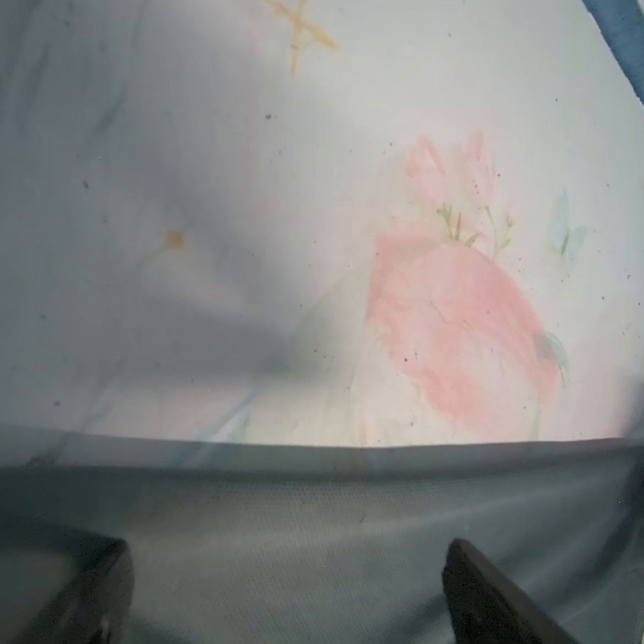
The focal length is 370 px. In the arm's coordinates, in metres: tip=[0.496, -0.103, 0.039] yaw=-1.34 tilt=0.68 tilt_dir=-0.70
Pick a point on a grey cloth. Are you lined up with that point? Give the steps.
Grey cloth: pixel (286, 527)
Going straight down, the gripper lands at: (232, 507)
Gap right in the picture ≈ 0.021 m
Gap up in the picture ≈ -0.013 m
Picture right, in the arm's axes = (cos(yaw), sin(yaw)) = (cos(-1.34), sin(-1.34)) = (0.229, -0.973)
Picture up, in the arm's axes = (-sin(yaw), cos(yaw)) = (0.973, 0.229)
Move = gap right * picture right + gap up * picture up = 0.021 * (0.229, -0.973) + (-0.013) * (0.973, 0.229) = (-0.008, -0.023) m
New position = tip + move = (0.496, -0.103) + (-0.008, -0.023) = (0.488, -0.126) m
Length of the move = sqrt((-0.008)^2 + (-0.023)^2) = 0.024 m
Lined up (within 0.02 m)? 0.024 >= 0.02, so no
